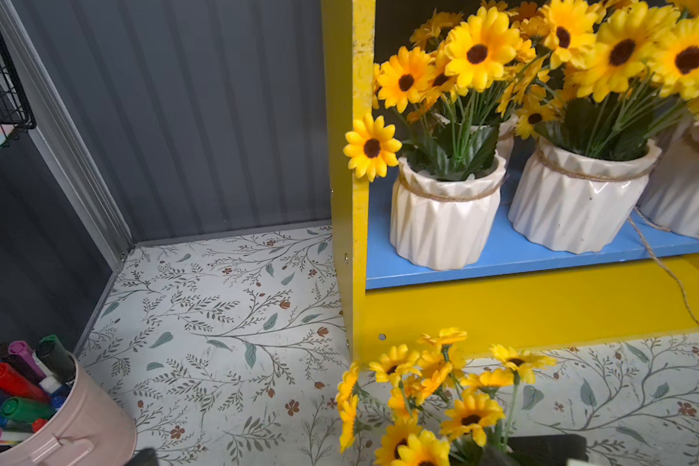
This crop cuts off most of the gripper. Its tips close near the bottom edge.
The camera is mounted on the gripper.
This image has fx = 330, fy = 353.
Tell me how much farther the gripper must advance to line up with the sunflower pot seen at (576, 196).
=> 0.206 meters
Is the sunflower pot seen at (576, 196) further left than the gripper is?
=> no
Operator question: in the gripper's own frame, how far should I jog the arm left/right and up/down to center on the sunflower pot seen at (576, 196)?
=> right: 0.214 meters / up: 0.024 meters
